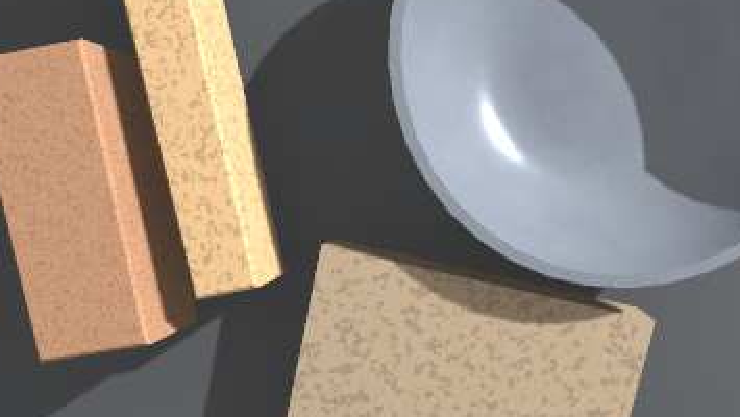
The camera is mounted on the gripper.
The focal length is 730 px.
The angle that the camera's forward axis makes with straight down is 8°.
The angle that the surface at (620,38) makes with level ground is 0°.
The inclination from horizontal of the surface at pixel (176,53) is 0°.
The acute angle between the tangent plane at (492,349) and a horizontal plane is 0°.
